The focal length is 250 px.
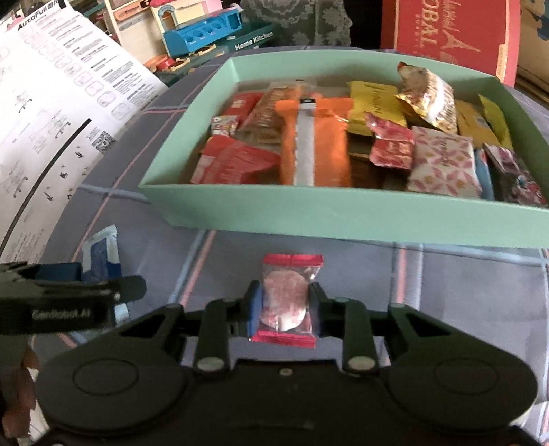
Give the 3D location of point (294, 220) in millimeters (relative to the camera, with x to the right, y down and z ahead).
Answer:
(14, -2, 178)

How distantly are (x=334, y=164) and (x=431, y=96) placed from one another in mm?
137

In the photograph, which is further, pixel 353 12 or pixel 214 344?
pixel 353 12

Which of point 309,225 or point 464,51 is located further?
point 464,51

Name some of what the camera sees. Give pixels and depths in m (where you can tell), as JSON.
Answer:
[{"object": "yellow pack", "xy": [375, 102], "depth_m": 0.239}, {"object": "printed instruction sheet", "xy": [50, 102]}, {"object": "orange pack", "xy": [315, 150], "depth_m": 0.190}, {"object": "green tray", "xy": [344, 214], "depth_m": 0.161}, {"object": "grey checked cloth", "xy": [448, 275], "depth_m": 0.156}, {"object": "gold foil bag", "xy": [429, 97], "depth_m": 0.197}]

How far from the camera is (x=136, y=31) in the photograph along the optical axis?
0.58m

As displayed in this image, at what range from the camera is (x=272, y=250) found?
19.4 cm

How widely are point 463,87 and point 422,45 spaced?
0.27 m

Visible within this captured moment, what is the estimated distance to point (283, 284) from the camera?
138 millimetres

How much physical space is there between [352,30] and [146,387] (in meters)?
0.95

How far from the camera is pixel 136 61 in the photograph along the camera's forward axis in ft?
1.54

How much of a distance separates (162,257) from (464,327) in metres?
0.25

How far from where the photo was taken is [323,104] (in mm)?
207

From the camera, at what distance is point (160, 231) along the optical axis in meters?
0.22

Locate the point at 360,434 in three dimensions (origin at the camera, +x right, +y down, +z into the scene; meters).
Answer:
(0.015, 0.038, 0.033)

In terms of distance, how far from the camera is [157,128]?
0.34 meters

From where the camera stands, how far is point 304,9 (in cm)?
68.7

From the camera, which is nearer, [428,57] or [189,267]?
[189,267]
